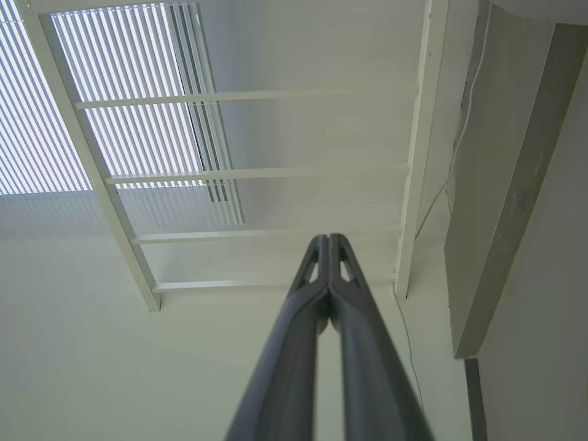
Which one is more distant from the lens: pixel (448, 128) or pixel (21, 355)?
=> pixel (21, 355)
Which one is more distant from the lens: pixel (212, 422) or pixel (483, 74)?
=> pixel (212, 422)
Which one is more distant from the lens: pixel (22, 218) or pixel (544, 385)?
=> pixel (22, 218)
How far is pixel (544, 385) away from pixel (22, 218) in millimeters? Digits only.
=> 1769
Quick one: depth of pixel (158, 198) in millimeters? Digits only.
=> 997
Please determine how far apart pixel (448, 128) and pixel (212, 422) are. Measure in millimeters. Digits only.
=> 1159
